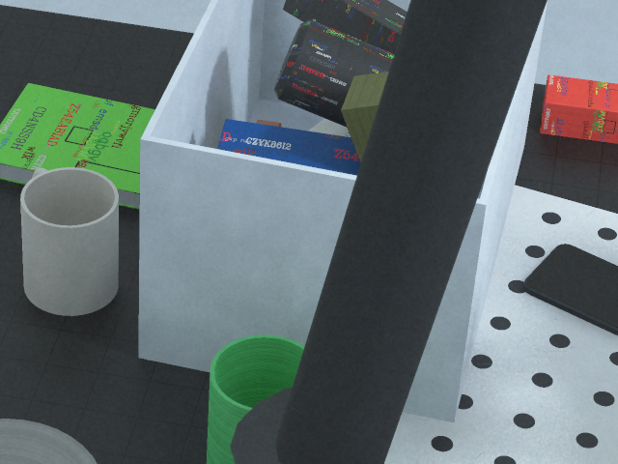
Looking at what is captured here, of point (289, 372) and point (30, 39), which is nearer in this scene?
point (289, 372)

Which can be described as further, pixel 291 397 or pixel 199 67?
pixel 199 67

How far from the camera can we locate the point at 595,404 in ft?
5.325

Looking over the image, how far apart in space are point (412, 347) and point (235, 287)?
1.254 ft

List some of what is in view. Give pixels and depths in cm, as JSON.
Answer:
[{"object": "mug", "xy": [70, 253], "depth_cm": 162.6}]

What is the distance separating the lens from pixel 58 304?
65.37 inches

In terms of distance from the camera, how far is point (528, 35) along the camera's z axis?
42.54 inches

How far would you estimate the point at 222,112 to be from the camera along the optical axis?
175.4 cm

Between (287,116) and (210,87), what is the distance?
22.2 cm

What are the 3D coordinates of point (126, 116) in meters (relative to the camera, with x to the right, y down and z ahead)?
(-0.167, -0.106, 1.856)

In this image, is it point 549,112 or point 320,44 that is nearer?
point 320,44

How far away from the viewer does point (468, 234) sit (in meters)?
1.479

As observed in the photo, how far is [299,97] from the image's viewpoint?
5.319 feet

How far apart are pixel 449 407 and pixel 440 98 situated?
1.778 ft

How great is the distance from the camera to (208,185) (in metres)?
1.507

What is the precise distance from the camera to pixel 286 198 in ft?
4.912

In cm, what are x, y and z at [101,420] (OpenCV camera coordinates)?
(-16.2, 14.7, 157.6)

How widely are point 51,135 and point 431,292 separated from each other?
2.392ft
